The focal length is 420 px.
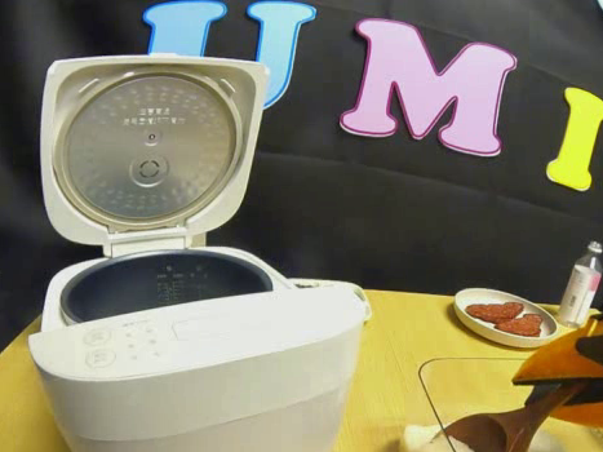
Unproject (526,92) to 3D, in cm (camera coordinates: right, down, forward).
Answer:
(47.0, -36.8, 77.4)

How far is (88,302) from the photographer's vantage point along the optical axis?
370mm

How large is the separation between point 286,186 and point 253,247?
15.0cm

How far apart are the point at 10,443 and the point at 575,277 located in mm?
968

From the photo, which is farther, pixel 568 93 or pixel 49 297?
pixel 568 93

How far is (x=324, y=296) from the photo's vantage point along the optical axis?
278 mm

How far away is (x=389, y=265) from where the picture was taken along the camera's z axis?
0.840m

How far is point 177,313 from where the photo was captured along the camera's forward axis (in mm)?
238

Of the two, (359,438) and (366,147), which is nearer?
(359,438)

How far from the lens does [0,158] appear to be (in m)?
0.684

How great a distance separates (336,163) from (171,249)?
1.406 feet

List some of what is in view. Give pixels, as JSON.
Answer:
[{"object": "wooden spoon", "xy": [497, 439]}]

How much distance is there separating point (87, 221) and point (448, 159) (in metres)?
0.666

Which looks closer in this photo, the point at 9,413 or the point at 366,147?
the point at 9,413

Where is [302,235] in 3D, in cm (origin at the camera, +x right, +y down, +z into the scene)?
(0.2, 2.1, 81.7)

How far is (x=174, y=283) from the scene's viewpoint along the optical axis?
46.4 centimetres

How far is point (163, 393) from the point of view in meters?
0.198

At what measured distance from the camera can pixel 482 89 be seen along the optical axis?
2.521ft
